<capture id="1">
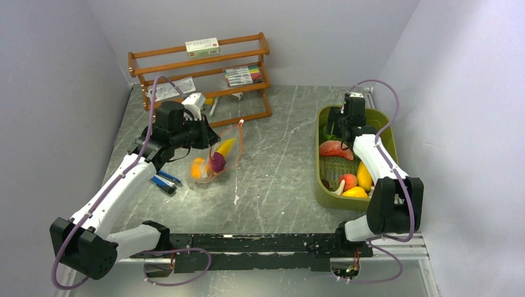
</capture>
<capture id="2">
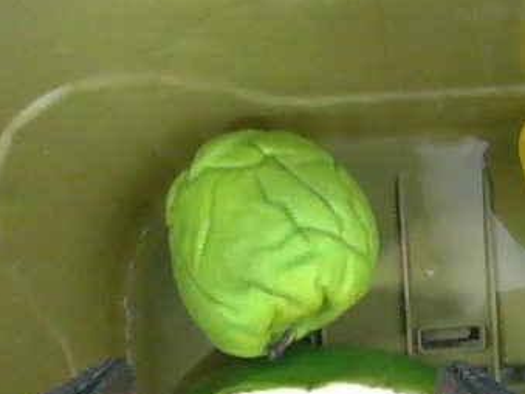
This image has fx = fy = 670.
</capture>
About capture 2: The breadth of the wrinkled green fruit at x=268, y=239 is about 0.063 m.
